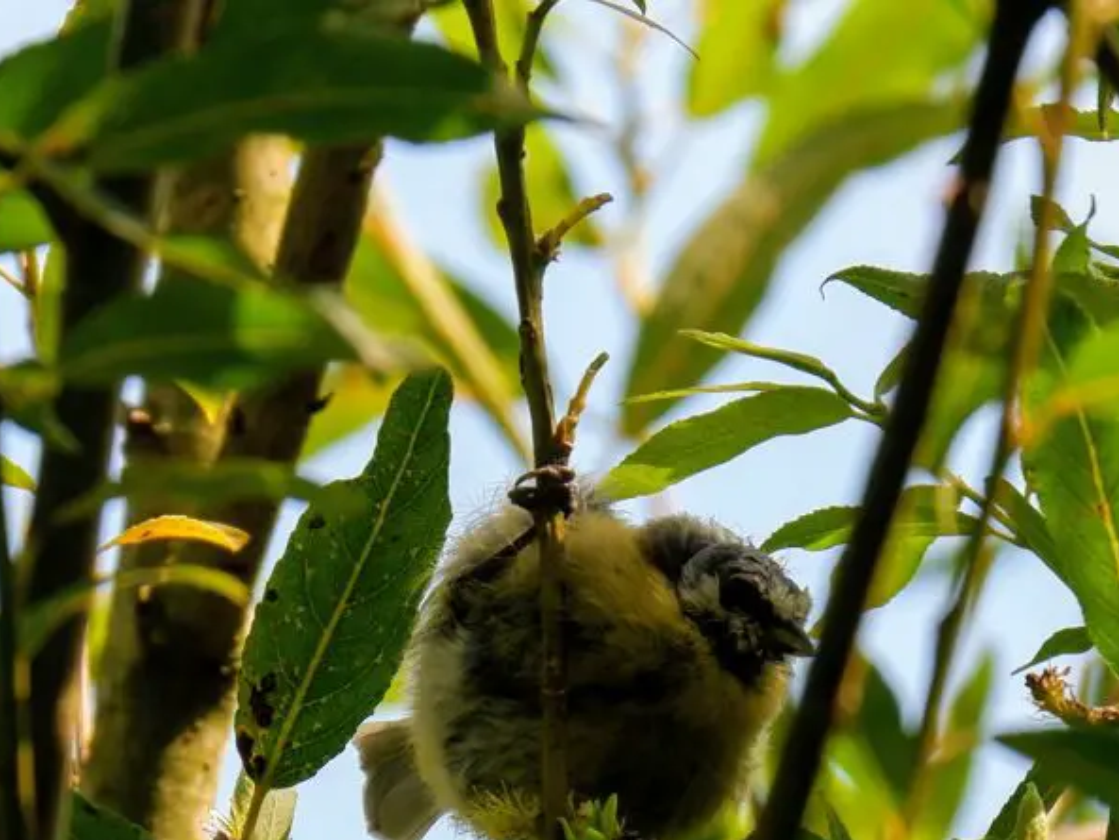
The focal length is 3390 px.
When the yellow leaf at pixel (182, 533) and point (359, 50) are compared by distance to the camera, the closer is point (359, 50).
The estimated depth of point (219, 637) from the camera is 84.7 cm.
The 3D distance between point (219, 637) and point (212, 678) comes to 1.1 cm.
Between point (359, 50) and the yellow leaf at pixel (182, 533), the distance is 13.2 cm.
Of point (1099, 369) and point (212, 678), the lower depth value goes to point (1099, 369).
